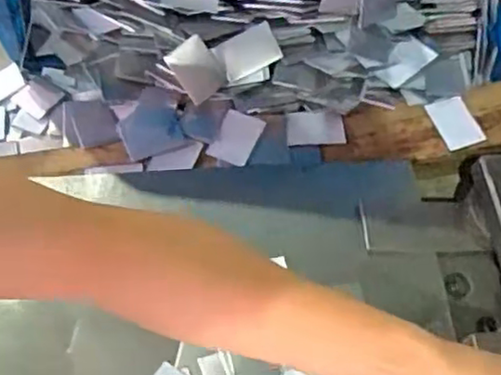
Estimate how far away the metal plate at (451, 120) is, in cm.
55.9
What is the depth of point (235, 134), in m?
0.55
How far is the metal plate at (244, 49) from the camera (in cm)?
55.1
